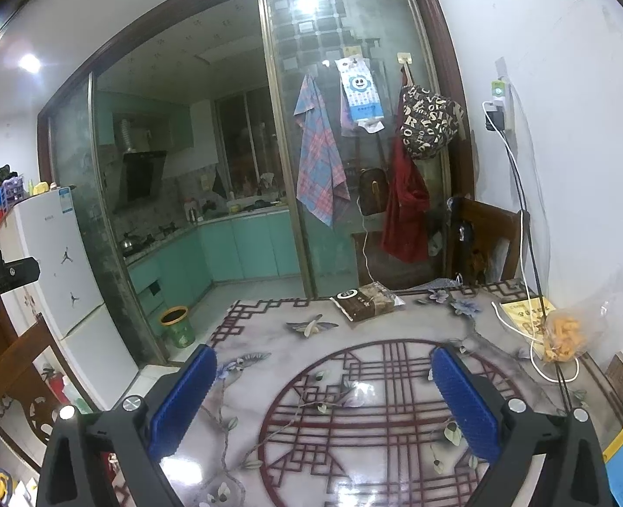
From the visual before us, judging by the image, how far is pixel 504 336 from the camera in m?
0.44

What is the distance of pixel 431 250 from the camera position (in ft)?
3.81

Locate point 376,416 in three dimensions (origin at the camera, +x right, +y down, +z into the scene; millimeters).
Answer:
(100, 253, 352)

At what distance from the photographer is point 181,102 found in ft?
8.78

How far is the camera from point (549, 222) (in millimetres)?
471

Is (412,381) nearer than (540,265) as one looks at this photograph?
Yes

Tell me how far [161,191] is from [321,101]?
8.697 feet

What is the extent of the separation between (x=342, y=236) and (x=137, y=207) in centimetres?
237.7

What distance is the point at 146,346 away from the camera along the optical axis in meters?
1.68

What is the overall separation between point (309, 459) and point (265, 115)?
130.93 inches

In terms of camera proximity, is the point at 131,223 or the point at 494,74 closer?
the point at 494,74

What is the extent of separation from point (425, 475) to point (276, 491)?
201 mm

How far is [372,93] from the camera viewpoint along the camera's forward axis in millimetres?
875

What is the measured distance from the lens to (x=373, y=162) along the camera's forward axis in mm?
1037

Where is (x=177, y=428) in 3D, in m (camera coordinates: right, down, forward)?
(-0.048, 0.059, 0.069)

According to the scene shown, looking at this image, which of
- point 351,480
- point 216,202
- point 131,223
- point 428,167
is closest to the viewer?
point 351,480

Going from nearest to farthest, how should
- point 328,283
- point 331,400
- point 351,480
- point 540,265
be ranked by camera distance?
point 351,480 → point 331,400 → point 540,265 → point 328,283

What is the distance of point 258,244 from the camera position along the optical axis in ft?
9.08

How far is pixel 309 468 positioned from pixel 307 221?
1.02 meters

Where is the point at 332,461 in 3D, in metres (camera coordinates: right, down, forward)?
(0.026, 0.287, 0.287)

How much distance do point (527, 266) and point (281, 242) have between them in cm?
233.8

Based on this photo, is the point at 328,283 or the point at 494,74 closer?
the point at 494,74

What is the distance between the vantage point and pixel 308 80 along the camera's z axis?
957 mm
